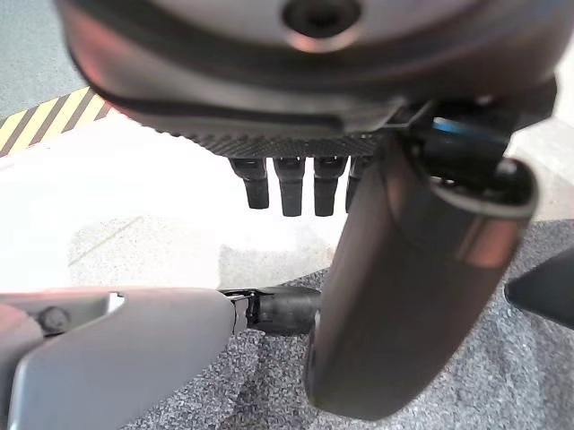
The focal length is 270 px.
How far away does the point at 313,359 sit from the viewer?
0.226ft

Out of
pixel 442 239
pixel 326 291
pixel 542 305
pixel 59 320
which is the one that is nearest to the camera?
pixel 442 239

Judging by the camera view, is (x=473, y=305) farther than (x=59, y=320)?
No

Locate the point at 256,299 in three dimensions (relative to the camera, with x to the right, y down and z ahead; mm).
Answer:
(-62, 102, 381)

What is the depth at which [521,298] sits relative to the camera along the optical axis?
0.406 metres

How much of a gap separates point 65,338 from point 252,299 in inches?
11.24

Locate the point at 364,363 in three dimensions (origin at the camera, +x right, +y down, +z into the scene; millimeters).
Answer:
(14, 30, 60)

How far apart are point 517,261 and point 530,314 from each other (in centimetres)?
8.4

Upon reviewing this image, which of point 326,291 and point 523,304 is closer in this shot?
point 326,291

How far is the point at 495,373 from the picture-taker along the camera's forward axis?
40.5cm

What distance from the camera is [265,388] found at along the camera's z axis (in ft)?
1.327

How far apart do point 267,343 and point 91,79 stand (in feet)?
1.385

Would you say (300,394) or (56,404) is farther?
(300,394)

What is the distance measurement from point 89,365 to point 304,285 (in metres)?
0.355

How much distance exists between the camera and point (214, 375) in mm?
406

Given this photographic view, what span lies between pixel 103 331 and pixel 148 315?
0.033 metres

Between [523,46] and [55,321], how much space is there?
5.84 inches

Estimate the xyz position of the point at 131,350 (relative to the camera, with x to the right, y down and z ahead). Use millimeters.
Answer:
(-77, 57, 125)

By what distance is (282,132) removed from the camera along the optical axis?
6.1 cm

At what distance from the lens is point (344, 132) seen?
2.39 inches

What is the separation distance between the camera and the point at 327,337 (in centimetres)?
6.1

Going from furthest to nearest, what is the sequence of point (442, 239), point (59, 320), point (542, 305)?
point (542, 305) → point (59, 320) → point (442, 239)

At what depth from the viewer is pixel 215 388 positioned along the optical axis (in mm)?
402
